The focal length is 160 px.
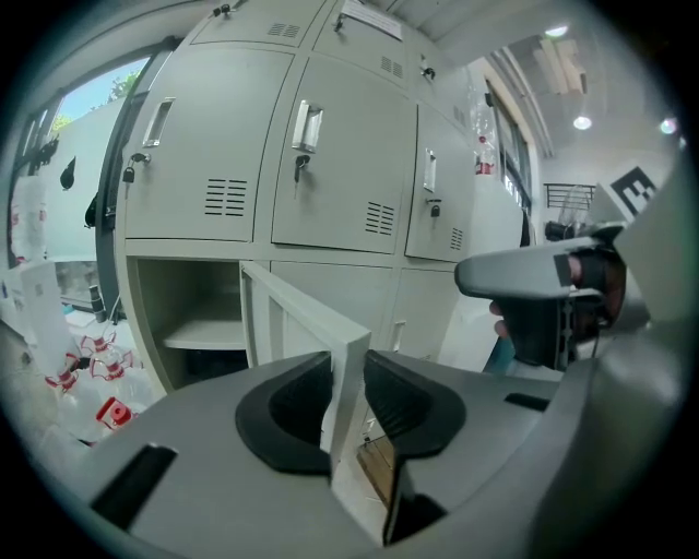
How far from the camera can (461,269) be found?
0.358 feet

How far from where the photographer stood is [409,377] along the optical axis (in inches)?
2.57

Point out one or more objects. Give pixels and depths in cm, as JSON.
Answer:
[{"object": "door", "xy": [300, 318], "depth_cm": 11.1}]

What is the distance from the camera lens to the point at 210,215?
21.5 cm

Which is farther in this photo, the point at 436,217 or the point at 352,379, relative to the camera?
the point at 436,217

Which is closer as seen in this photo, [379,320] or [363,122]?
[363,122]

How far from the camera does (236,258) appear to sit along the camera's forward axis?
248 mm

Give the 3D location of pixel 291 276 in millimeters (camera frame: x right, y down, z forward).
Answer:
(-103, 5, 292)

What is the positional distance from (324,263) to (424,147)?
388 mm

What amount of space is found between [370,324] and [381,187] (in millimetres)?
318

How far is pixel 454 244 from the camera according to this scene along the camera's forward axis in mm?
454

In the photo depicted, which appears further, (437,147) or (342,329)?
(437,147)

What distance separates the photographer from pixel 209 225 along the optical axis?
0.218 m

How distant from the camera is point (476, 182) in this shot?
0.455 metres

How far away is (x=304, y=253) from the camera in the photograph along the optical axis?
0.958 ft

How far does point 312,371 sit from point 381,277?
314 mm

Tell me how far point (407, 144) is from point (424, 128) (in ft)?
0.316

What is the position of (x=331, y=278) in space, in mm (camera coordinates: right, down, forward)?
(-32, 10, 324)
